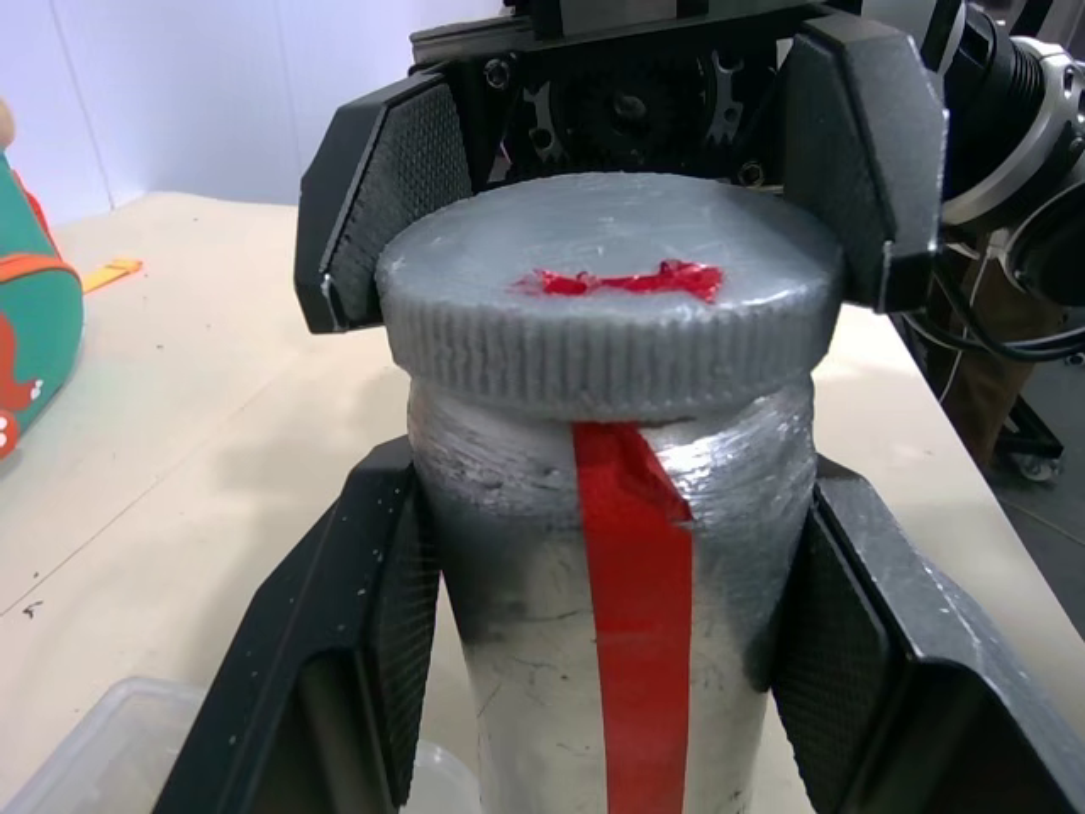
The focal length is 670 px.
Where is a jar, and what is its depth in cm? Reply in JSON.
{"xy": [611, 679], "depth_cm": 7.2}
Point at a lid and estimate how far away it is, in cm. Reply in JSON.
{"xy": [611, 314], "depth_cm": 5.6}
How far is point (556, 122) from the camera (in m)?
0.124
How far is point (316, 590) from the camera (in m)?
0.065
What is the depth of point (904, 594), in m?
0.061
